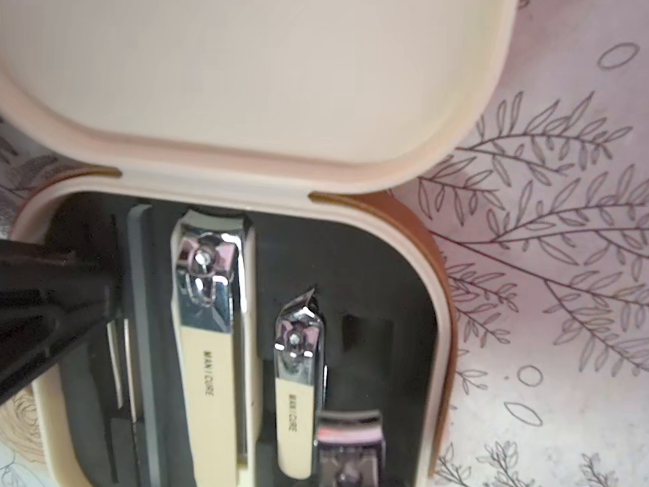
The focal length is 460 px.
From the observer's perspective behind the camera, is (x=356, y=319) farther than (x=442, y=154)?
Yes

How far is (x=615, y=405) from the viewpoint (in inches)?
4.50

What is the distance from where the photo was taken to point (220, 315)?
108 mm

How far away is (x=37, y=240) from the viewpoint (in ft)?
0.376

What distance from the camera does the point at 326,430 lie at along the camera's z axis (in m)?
0.090

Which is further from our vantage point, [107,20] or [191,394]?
[191,394]

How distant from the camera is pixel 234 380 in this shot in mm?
115

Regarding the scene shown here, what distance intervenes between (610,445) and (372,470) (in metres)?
0.073

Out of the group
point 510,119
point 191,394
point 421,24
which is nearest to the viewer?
point 421,24

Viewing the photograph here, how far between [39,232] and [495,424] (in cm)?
12.6

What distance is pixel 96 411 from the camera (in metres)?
0.131

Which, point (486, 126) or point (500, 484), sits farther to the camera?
point (500, 484)

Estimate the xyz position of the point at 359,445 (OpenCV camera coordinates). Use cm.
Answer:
(0.7, 3.7, 9.0)

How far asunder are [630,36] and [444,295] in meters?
0.061

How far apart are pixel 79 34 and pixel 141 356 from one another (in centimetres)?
7.3

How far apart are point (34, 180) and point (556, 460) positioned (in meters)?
0.160

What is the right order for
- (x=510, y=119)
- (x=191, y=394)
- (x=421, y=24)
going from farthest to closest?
1. (x=191, y=394)
2. (x=510, y=119)
3. (x=421, y=24)

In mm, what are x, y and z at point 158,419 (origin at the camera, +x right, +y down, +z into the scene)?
(-45, 45, 127)

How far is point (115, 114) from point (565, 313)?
10.9 centimetres

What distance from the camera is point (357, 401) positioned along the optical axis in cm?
11.8

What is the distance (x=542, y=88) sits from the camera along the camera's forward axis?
0.096m

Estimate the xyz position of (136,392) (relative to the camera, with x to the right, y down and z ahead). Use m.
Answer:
(-0.051, 0.038, 0.127)

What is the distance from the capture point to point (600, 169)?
0.322ft
